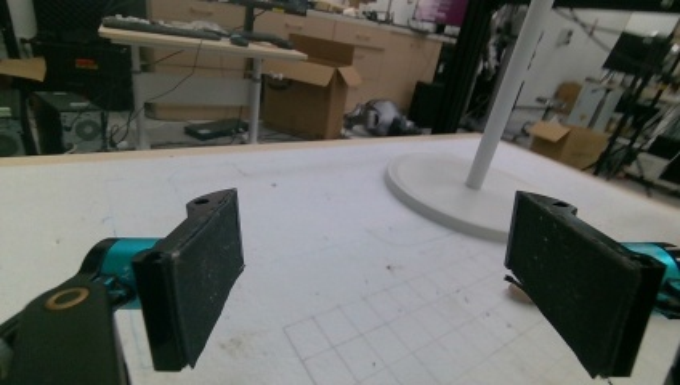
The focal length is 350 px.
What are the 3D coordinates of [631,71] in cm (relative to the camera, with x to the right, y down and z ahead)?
(243.7, -101.4, 289.3)

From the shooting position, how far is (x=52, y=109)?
1.338 metres

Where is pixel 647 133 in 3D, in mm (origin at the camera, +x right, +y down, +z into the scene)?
(2662, -507, 2994)

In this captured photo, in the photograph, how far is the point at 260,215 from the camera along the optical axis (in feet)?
1.004

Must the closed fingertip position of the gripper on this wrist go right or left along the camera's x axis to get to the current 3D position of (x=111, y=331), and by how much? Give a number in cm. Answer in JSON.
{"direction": "left", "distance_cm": 4.3}

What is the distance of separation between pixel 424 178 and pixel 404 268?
0.559 feet

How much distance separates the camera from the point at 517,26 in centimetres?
325.3

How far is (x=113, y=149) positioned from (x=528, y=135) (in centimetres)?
356.5

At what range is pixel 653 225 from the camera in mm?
432

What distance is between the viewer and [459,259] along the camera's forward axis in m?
0.295

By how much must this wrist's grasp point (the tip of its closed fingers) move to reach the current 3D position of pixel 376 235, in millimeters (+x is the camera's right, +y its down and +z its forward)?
(22, 30, 195)

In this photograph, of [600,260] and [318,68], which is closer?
[600,260]

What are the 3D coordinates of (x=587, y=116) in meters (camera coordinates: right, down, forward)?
(2.451, -0.753, 3.418)

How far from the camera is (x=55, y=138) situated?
137.6cm

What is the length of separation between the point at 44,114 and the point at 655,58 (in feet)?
13.075

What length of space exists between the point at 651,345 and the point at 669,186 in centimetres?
355.5

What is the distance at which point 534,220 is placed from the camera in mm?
89

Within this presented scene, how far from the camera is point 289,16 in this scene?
2.559 meters

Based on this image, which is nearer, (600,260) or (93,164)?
(600,260)

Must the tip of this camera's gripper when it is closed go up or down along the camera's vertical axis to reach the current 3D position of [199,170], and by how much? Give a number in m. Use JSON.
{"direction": "up", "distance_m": 0.030}

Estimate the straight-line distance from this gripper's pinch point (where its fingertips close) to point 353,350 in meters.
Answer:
0.117

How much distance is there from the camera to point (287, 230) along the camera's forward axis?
0.294 meters

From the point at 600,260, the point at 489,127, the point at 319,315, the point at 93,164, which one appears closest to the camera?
the point at 600,260

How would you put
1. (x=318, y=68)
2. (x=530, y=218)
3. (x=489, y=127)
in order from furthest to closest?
(x=318, y=68) → (x=489, y=127) → (x=530, y=218)

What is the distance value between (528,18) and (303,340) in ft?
1.163

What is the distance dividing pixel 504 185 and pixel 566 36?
4.253 m

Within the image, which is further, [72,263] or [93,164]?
[93,164]
